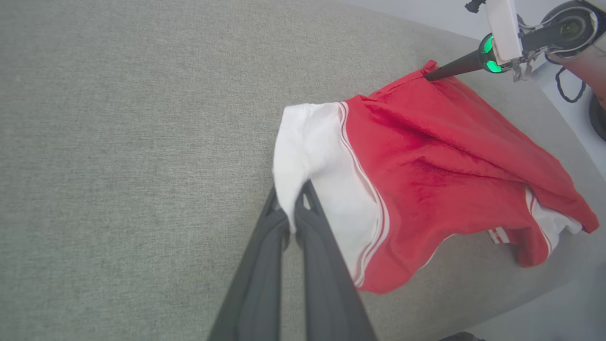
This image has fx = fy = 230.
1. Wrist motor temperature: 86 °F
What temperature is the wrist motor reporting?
The wrist motor is reporting 86 °F.
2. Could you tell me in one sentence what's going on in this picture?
Two robot grippers are at a crumpled red and white piece of clothing lying on a grey surface.
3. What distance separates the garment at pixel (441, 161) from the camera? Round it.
26cm
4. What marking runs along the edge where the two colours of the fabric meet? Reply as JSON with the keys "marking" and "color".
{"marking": "thin stripe", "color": "red"}
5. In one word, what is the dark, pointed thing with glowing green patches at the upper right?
Gripper
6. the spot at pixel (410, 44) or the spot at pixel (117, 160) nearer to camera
the spot at pixel (117, 160)
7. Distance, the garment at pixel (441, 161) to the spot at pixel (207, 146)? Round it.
24cm
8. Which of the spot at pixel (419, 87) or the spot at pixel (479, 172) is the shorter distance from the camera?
the spot at pixel (479, 172)
